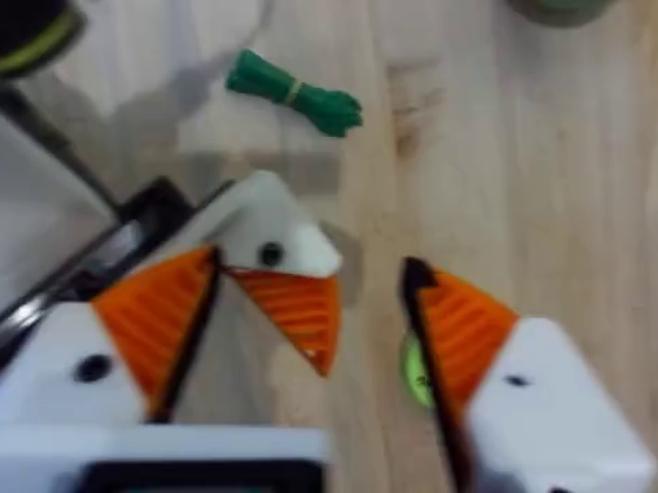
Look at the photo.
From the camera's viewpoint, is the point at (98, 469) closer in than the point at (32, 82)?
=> Yes.
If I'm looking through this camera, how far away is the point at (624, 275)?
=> 46.6 cm.
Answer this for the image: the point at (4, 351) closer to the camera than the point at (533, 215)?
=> Yes.
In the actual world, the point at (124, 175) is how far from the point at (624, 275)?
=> 43.4 cm.
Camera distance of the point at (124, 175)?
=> 35.4 cm.
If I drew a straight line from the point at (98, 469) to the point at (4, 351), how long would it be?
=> 9.3 cm.
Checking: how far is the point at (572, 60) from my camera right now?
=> 42.1 cm.
